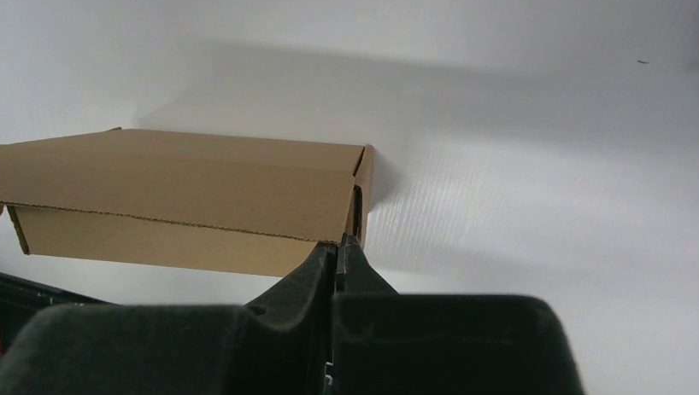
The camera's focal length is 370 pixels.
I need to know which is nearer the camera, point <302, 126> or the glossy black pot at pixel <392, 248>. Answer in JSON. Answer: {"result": null}
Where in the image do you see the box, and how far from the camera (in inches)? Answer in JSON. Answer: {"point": [182, 178], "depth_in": 6.5}
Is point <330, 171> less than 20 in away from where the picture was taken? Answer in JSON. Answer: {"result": true}
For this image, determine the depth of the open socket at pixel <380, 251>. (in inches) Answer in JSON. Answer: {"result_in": null}
